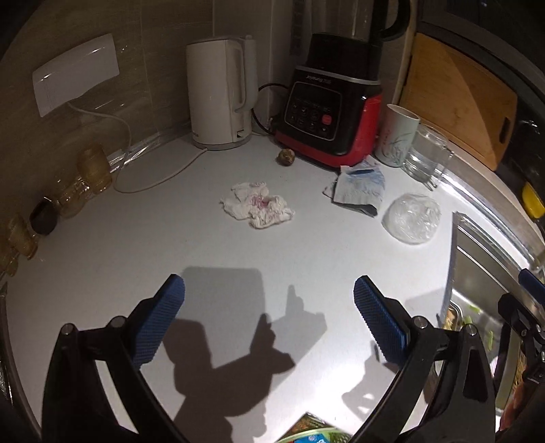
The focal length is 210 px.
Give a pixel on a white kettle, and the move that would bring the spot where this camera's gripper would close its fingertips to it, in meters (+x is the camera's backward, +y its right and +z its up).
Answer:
[219, 94], offset (-0.226, -0.098, 0.288)

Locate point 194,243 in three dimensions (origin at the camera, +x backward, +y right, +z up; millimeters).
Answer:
(-281, -104, -30)

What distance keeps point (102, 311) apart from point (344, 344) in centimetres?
31.1

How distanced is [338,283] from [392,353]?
0.190 meters

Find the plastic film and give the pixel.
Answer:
[412,218]

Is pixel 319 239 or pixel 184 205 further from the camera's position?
pixel 184 205

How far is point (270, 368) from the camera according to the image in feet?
0.588

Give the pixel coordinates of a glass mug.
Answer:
(427,155)

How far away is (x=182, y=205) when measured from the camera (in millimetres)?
329

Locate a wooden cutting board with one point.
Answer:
[458, 99]

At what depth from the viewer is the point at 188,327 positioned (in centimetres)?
20.4

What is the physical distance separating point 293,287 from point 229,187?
207mm

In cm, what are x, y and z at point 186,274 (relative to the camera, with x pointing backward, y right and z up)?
(-24.9, -10.5, -6.7)

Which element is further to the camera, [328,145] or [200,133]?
[200,133]

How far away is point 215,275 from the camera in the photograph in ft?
0.823

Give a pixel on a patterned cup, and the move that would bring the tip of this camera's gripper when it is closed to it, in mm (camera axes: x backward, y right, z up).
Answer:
(397, 136), offset (-247, 286, 223)

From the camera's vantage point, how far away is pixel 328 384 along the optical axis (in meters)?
0.165

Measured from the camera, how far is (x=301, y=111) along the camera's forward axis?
1.230 feet

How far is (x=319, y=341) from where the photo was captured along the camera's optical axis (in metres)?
0.199

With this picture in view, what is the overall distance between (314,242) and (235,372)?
0.646ft

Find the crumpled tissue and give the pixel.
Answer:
[257, 208]

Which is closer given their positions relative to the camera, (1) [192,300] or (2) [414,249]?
(1) [192,300]

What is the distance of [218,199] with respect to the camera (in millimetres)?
341
